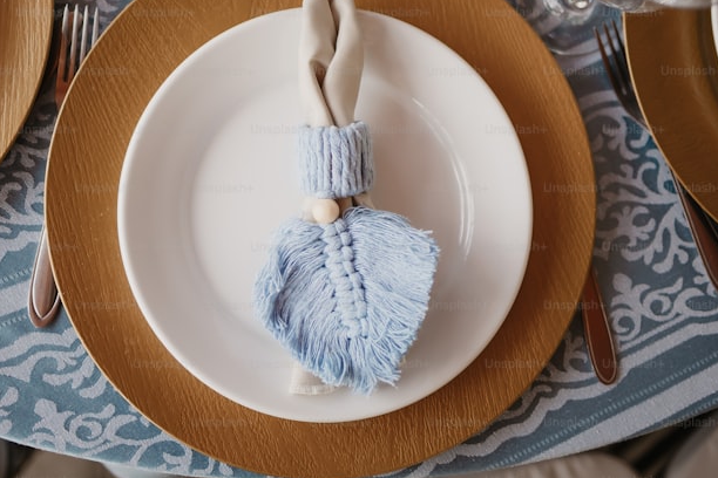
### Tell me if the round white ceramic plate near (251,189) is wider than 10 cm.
yes

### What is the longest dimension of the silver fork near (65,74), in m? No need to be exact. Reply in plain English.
Taking its longest dimension, the silver fork near (65,74) measures about 0.20 m.

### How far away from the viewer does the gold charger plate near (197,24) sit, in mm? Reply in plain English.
Seen from the camera, the gold charger plate near (197,24) lies at a depth of 557 mm.

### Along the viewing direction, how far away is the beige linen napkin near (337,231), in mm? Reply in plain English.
The beige linen napkin near (337,231) lies at roughly 505 mm from the camera.

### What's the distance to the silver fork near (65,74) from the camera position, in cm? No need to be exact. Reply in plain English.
The estimated depth of the silver fork near (65,74) from the camera is 56 cm.

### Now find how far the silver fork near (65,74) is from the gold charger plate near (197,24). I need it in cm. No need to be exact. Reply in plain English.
The segment joining the gold charger plate near (197,24) and the silver fork near (65,74) has a length of 9 cm.

